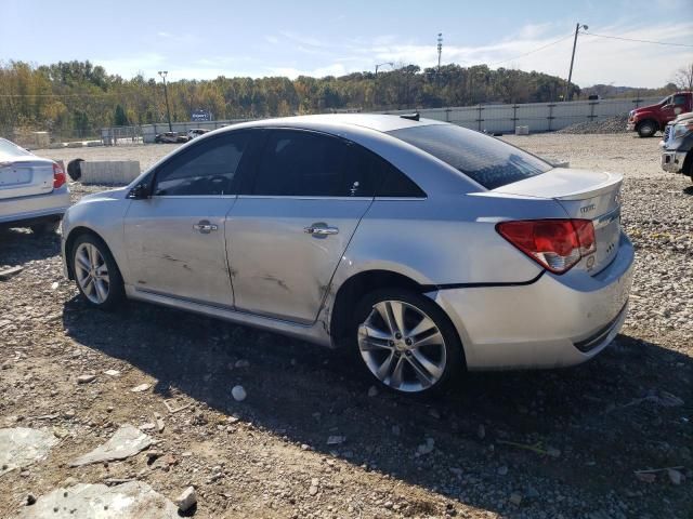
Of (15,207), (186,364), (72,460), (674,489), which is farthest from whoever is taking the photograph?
(15,207)

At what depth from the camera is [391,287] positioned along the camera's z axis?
10.2ft

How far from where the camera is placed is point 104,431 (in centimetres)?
310

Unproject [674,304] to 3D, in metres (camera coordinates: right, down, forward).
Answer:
(2.72, 0.37, 4.43)

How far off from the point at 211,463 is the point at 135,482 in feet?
1.21

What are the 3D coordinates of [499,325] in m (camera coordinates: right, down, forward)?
(0.80, 0.35, 2.80)

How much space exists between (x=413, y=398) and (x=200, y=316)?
2.12 metres

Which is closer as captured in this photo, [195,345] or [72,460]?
[72,460]

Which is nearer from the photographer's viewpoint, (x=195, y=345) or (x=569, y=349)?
(x=569, y=349)

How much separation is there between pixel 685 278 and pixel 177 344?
182 inches

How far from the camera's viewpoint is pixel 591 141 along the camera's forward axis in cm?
2786

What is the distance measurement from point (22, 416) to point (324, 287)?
2026mm

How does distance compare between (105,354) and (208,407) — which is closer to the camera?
(208,407)

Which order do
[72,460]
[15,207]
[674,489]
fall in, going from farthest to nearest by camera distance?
[15,207], [72,460], [674,489]

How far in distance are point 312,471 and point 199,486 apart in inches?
21.7

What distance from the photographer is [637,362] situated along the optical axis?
11.6 ft

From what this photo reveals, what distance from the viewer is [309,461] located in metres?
2.77

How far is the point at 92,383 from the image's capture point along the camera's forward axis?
3.66 m

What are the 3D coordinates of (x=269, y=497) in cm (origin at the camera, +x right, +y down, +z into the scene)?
(-36, 112, 252)

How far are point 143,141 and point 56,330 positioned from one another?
187 ft

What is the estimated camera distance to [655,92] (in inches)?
1860

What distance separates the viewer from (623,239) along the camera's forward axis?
11.4ft

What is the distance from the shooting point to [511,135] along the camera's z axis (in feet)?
127
